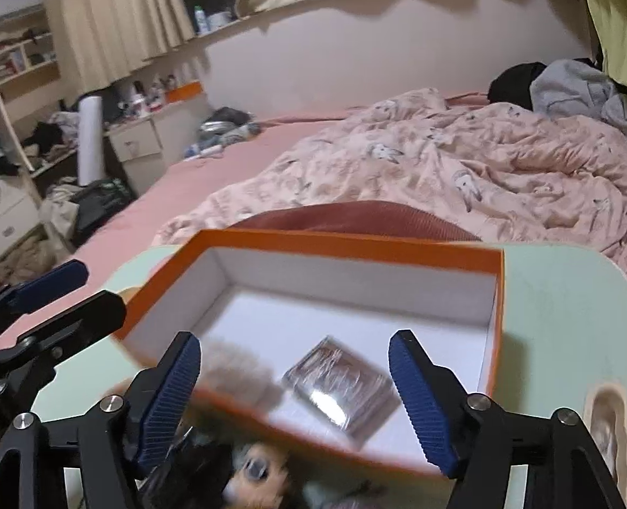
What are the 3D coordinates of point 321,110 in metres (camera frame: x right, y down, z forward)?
(0.043, -0.663, 1.423)

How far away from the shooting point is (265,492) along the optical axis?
5.06 inches

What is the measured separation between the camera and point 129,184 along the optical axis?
62.75 inches

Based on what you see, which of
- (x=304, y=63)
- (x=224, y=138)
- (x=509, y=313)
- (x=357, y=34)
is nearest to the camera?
(x=509, y=313)

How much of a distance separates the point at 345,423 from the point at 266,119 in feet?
5.256

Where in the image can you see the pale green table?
(578, 325)

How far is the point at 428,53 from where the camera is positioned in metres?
1.081

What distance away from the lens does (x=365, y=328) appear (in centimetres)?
23.7

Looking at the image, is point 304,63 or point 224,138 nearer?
point 304,63

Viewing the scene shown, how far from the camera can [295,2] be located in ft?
3.669

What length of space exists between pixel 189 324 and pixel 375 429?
0.603 feet

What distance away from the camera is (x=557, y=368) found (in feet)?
0.533

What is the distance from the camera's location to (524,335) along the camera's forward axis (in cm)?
19.1

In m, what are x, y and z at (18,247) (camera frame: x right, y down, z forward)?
(-1.745, -0.036, 1.382)

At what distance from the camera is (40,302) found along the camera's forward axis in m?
0.156

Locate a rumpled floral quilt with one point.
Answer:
(483, 171)

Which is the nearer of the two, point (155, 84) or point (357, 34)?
point (357, 34)

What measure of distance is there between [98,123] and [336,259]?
1795mm

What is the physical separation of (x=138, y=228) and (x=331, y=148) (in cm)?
66.5

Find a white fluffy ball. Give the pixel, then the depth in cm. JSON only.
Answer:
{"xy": [235, 370], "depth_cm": 23.4}
